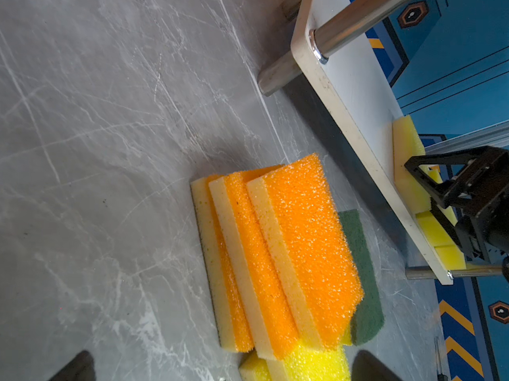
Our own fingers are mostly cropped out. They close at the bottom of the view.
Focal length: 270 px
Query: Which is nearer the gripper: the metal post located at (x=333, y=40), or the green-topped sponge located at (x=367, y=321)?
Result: the green-topped sponge
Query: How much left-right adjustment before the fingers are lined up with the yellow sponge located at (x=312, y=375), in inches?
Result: right: 2.4in
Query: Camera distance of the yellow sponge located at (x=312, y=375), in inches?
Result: 7.3in
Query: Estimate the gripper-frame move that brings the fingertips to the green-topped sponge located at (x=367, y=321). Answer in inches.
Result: right: 5.2in, then down: 4.0in, then forward: 4.5in
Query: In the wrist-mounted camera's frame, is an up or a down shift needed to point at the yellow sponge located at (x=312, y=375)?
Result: down
